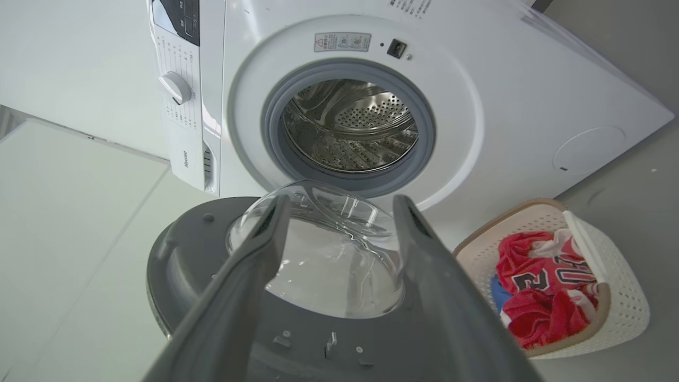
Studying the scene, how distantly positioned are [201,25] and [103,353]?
110.5 cm

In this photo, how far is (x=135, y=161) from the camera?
4.583 feet

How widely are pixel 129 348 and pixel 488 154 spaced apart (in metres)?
1.226

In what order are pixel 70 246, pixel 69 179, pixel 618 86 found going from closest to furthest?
1. pixel 618 86
2. pixel 70 246
3. pixel 69 179

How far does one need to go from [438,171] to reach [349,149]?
1.371 ft

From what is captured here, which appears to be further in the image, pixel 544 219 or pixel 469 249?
pixel 469 249

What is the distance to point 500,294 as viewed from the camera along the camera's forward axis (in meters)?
0.555

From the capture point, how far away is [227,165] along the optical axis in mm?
588

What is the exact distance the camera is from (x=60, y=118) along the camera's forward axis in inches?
51.88

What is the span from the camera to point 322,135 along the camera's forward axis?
36.32 inches

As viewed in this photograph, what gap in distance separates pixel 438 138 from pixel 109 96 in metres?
1.439

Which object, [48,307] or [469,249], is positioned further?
[48,307]

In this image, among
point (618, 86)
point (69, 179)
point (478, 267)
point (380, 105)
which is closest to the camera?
point (618, 86)

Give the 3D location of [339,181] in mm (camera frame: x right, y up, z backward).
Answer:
(6, 21, -662)

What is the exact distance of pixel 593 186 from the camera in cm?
49.6

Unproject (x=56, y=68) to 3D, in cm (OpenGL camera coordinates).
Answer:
(-122.8, 53.0, -108.4)

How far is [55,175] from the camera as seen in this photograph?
121.4 cm

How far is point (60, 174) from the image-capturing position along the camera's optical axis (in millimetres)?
1228

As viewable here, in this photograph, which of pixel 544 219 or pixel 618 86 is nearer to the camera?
pixel 618 86

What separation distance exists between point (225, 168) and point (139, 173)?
1.092m

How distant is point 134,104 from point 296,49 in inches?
46.89

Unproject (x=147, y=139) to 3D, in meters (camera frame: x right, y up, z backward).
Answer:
(-0.985, 0.262, -1.349)

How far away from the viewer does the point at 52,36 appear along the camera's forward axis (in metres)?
0.968
